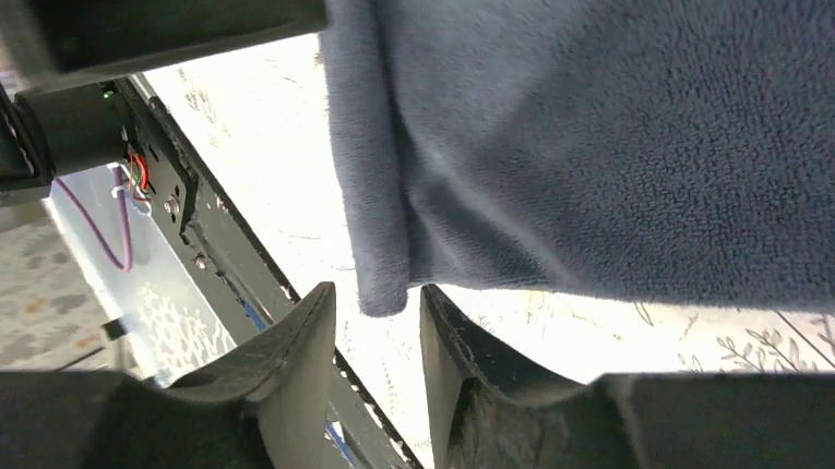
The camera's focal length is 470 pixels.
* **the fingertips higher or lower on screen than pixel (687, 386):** Higher
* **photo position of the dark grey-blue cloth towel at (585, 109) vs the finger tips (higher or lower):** Higher
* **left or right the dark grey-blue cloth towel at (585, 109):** Right
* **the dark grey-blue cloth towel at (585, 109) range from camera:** 0.122 meters
